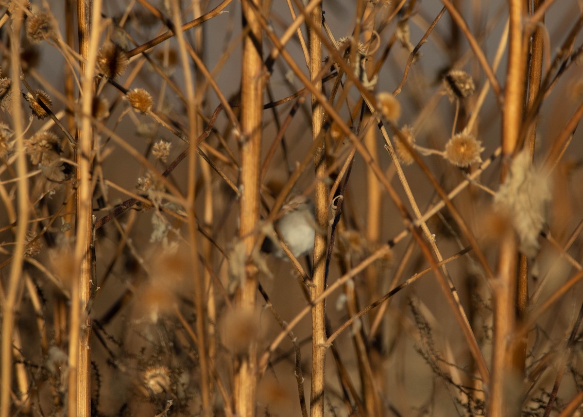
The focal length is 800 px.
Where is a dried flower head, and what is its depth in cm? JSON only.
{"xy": [525, 200], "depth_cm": 42.0}
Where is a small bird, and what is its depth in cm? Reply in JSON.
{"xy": [293, 229], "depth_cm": 66.6}
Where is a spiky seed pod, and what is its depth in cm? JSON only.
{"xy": [402, 147], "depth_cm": 55.5}
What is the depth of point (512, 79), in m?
0.436
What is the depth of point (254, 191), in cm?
46.7
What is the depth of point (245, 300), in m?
0.463
